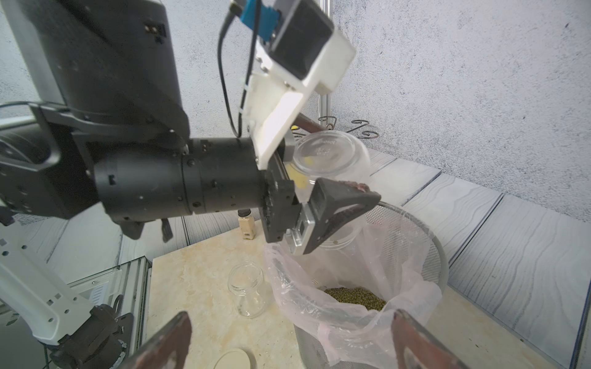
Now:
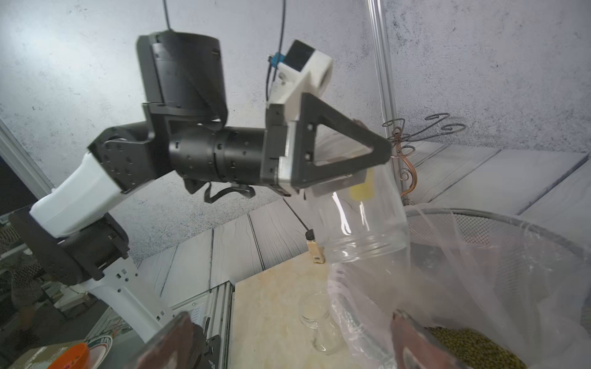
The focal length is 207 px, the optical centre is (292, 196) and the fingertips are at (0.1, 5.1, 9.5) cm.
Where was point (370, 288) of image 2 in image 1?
[297, 256]
